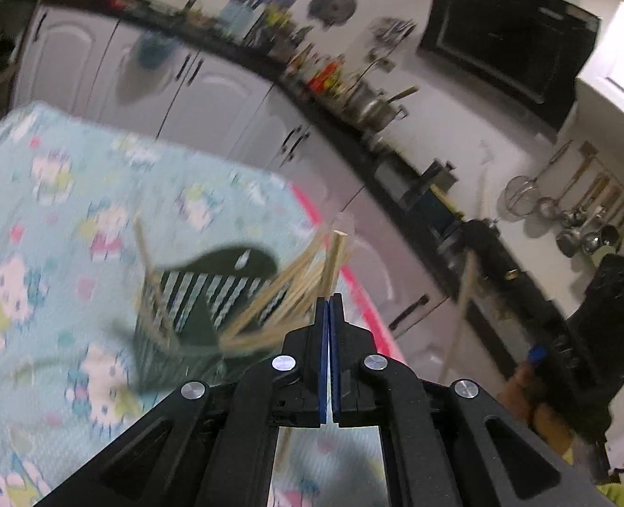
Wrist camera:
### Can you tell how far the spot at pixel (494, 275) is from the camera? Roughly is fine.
0.14 meters.

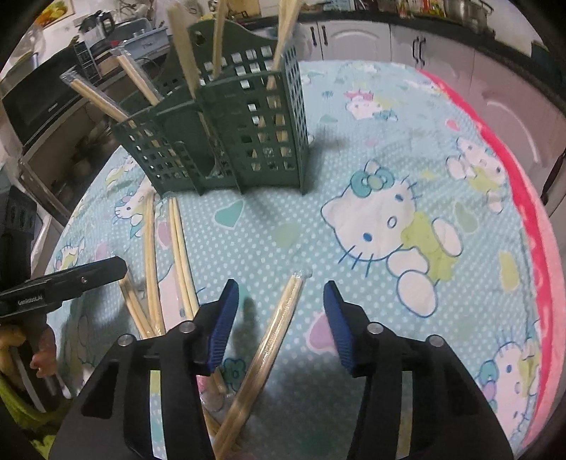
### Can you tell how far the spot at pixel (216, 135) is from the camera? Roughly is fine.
0.15 meters.

